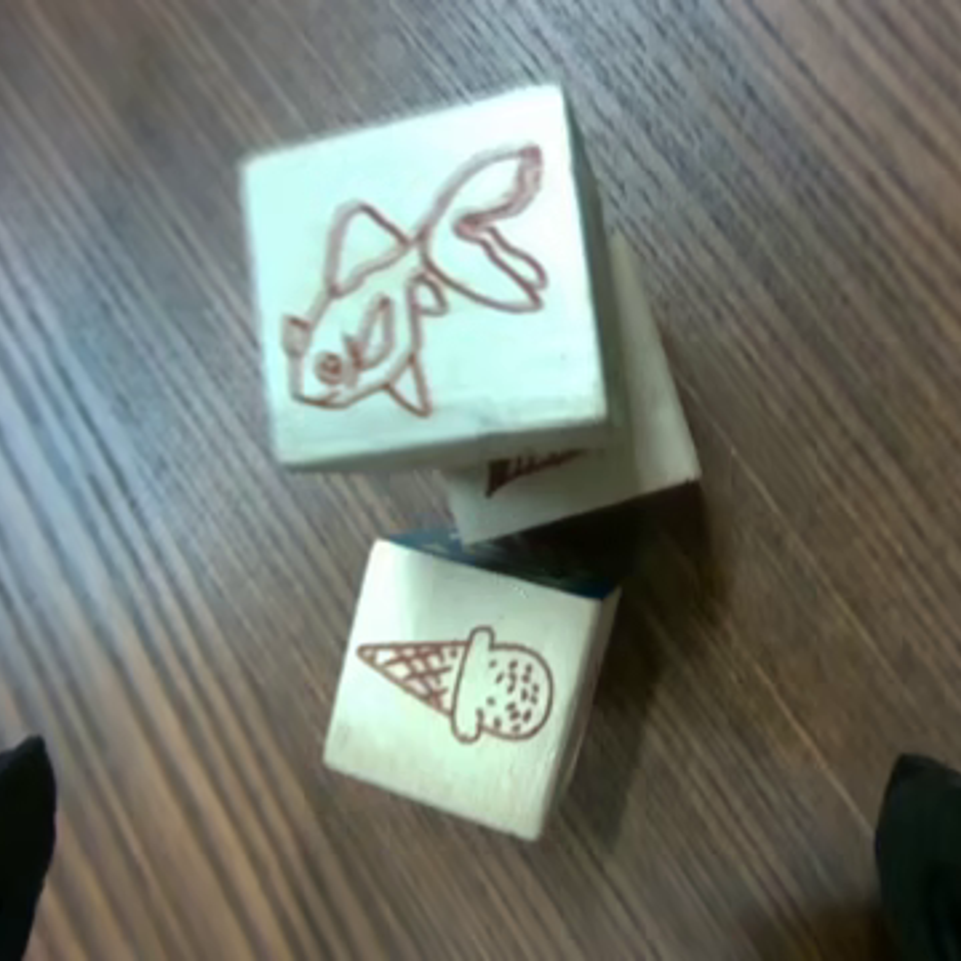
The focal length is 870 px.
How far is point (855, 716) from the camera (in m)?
0.121
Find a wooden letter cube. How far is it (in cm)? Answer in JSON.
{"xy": [524, 492], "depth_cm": 10.2}
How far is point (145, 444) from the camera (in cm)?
15.2
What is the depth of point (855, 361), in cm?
12.2
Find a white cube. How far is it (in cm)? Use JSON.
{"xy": [479, 642], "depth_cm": 10.5}
